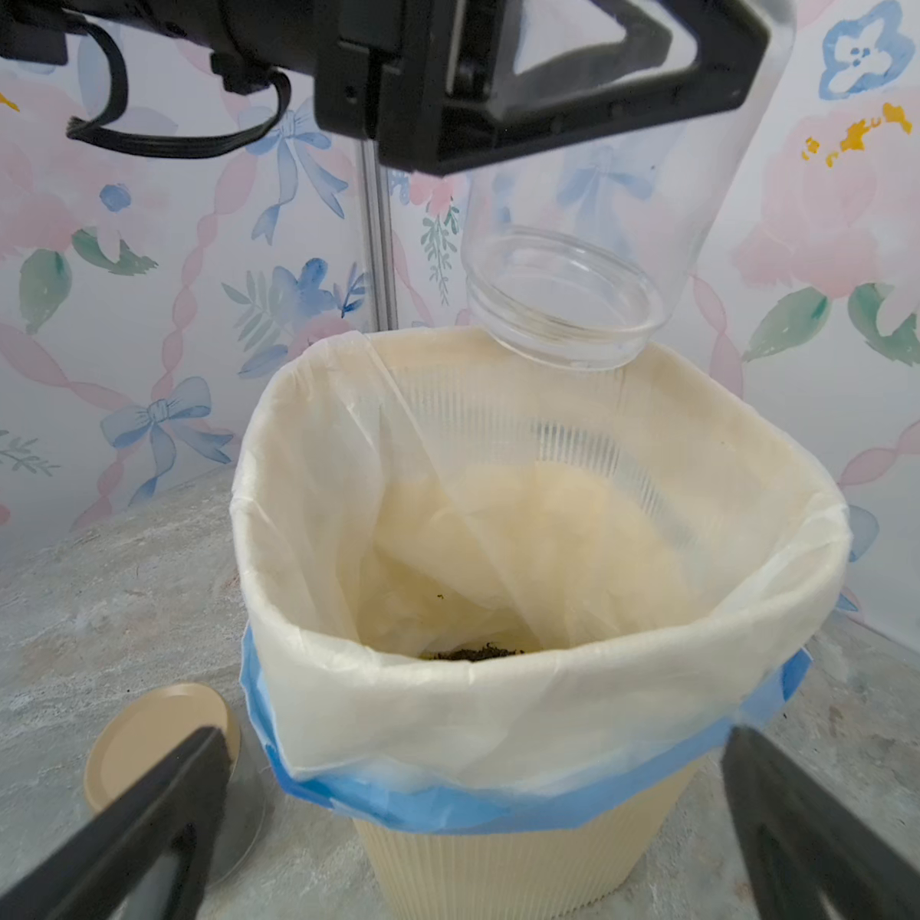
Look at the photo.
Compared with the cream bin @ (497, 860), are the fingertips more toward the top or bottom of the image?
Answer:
top
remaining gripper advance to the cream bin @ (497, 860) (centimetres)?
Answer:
8
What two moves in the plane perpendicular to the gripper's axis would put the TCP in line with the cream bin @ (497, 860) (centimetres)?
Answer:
right 1 and down 19
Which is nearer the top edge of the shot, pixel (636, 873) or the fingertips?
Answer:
the fingertips
